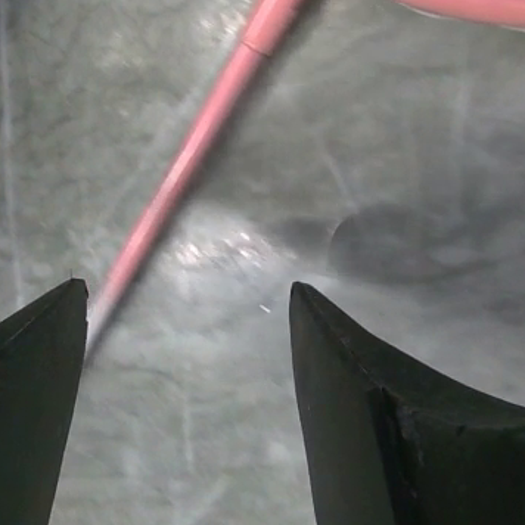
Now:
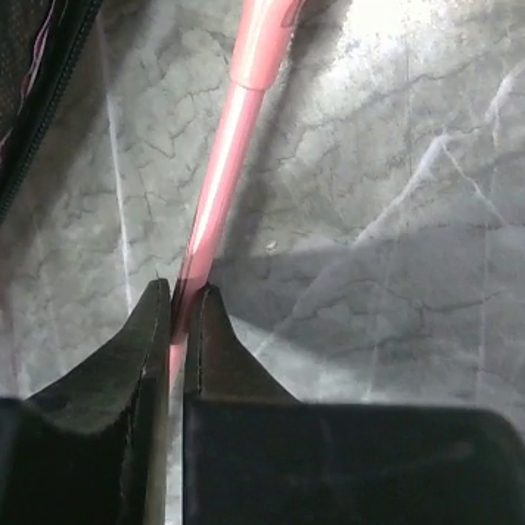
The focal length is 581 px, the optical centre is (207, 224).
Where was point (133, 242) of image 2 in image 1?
[14, 121]
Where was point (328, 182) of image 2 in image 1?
[165, 58]
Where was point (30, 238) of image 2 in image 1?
out of view
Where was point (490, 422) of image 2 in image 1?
on the gripper
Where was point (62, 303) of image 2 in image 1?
out of view
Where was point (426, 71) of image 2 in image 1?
out of view
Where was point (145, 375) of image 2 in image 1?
on the gripper
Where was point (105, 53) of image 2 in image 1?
out of view
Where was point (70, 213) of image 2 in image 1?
out of view
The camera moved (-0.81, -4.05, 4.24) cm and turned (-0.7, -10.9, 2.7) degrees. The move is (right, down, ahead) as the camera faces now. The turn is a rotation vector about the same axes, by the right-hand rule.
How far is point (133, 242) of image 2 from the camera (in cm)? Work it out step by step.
Match in image 1: (14, 121)
Lens distortion: small
With the camera's turn undone = (14, 121) rotated by (0.7, 10.9, -2.7) degrees = (126, 125)
Parallax in y = 125 - 242 = -117 px
Pixels from centre = 125 - 224 = -99 px
Depth = (focal length * move down - pixels from centre * move ahead) / parallax = (581 * (-4.05) - (-99) * 4.24) / (-117) = (-2353.05 - (-419.76)) / (-117) = -1933.29 / (-117) = 16.5 cm
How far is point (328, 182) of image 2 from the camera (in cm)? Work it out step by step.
Match in image 1: (165, 58)
Lens distortion: small
With the camera's turn undone = (165, 58) rotated by (0.7, 10.9, -2.7) degrees = (268, 49)
Parallax in y = 49 - 182 = -133 px
Pixels from centre = 49 - 224 = -175 px
Depth = (focal length * move down - pixels from centre * move ahead) / parallax = (581 * (-4.05) - (-175) * 4.24) / (-133) = (-2353.05 - (-742)) / (-133) = -1611.05 / (-133) = 12.1 cm
